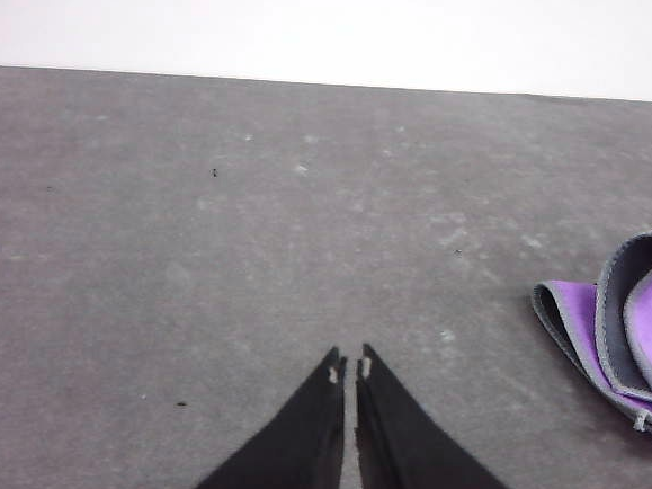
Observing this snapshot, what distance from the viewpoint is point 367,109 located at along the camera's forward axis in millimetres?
637

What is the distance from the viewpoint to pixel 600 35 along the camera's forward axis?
0.715m

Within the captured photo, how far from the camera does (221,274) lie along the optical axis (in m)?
0.338

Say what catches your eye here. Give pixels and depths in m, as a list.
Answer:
- bare counter [201,254]: 0.355 m
- cloth [640,331]: 0.285 m

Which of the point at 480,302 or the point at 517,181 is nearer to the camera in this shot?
the point at 480,302

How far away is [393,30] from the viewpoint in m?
0.677

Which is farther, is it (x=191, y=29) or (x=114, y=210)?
(x=191, y=29)

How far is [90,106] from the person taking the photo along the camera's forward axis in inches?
21.97

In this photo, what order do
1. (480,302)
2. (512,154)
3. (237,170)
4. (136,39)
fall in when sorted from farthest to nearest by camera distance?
(136,39), (512,154), (237,170), (480,302)

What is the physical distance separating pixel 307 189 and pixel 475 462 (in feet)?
1.243

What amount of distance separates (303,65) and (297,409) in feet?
2.144

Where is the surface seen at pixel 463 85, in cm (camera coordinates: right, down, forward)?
(19.9, -23.1, 73.2)

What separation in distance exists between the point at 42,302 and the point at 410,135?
1.341ft

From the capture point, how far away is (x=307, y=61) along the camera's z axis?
68.6 cm

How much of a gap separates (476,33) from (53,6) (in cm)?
53.0

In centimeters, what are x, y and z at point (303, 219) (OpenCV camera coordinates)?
(-1.8, -2.0, 40.4)

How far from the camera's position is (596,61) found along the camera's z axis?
73.7 cm

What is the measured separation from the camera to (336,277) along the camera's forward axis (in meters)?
0.345
